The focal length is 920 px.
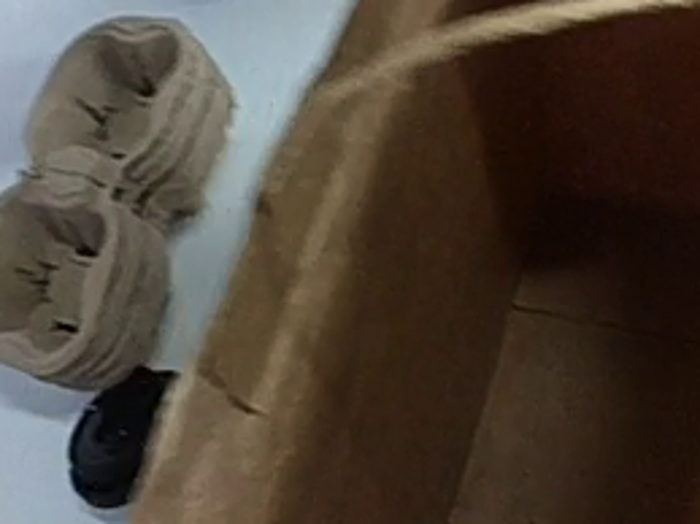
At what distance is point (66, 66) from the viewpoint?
1.758 feet

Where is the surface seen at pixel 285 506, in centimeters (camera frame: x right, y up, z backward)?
(-1.7, -6.3, -23.2)

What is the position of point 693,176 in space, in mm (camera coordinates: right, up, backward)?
(169, 42, -431)

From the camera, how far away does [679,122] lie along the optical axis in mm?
399

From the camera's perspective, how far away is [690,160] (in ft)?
1.38

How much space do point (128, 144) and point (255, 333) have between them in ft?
1.16

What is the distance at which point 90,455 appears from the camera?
0.48 meters

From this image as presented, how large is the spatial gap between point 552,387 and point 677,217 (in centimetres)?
11.2

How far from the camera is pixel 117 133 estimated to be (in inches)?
21.60

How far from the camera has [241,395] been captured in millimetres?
209

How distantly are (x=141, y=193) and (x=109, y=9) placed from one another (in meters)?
0.24

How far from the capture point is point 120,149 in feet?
1.77

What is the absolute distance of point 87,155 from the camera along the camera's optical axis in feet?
1.62

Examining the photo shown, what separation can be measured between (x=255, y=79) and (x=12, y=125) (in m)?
0.20

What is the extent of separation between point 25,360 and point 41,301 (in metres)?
0.07

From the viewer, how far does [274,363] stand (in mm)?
218

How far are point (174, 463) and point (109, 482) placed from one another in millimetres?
299

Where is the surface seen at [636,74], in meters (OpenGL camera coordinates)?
(0.124, 0.081, -0.379)
